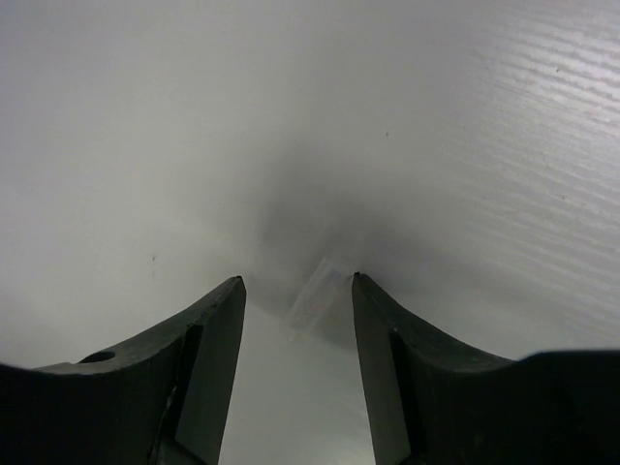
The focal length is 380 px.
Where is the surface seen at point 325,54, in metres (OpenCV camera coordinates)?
(0.005, -0.068, 0.143)

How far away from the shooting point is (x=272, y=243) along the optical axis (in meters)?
0.163

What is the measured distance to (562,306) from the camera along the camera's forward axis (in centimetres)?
12.9

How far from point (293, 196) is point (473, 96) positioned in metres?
0.075

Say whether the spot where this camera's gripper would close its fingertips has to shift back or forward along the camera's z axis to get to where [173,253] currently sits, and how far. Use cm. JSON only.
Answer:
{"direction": "forward", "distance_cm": 3.2}

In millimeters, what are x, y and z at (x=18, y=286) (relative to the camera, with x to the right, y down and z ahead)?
(-175, 30, 226)

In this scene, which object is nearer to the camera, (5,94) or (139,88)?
(139,88)

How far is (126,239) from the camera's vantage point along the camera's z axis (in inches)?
7.49

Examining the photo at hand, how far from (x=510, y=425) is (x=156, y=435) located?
5.8cm

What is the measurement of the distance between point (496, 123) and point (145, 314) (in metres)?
0.179

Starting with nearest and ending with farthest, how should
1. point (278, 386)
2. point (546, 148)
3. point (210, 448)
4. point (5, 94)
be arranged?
point (210, 448) < point (546, 148) < point (278, 386) < point (5, 94)

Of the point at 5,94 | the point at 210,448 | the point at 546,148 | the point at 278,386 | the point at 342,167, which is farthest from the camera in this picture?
the point at 5,94

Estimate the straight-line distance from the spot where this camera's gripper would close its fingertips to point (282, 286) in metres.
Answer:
0.017

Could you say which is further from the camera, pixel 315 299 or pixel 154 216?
pixel 154 216

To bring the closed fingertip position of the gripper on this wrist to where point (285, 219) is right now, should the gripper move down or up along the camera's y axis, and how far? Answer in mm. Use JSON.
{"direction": "up", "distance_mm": 26}

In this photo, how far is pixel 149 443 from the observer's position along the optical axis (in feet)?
0.218

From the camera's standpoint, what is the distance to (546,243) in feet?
0.419

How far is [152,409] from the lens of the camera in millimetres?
65

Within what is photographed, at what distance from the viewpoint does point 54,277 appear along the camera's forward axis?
0.214 m

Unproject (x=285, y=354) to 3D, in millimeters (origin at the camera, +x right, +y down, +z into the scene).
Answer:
(-12, 52, 169)

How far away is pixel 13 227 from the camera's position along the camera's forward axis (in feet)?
0.717

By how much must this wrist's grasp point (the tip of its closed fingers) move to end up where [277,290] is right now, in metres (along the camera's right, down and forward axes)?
(-0.010, 0.004, 0.016)

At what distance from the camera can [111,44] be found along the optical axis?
0.572ft

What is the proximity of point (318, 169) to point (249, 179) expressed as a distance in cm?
3.1

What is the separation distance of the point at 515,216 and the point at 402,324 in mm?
65

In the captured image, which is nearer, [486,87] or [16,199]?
[486,87]
